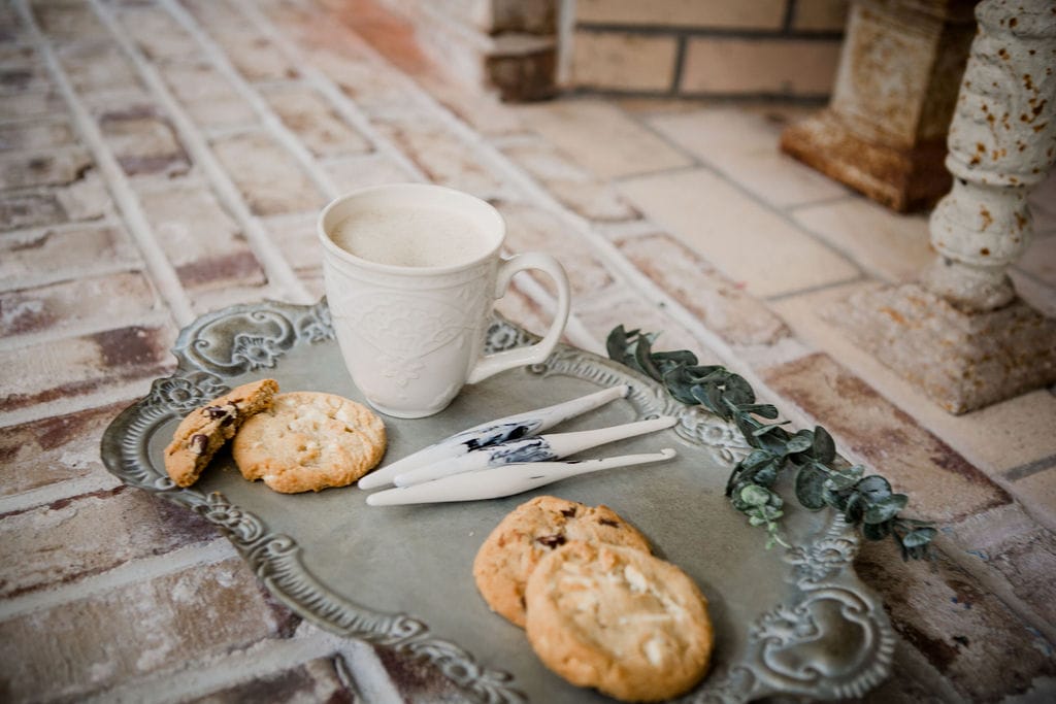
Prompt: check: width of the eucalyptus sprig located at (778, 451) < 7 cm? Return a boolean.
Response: True

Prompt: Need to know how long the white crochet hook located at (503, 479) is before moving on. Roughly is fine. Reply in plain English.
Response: At its longest, the white crochet hook located at (503, 479) measures roughly 15 cm.

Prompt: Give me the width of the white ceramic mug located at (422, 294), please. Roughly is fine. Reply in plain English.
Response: Side to side, the width of the white ceramic mug located at (422, 294) is about 11 cm.

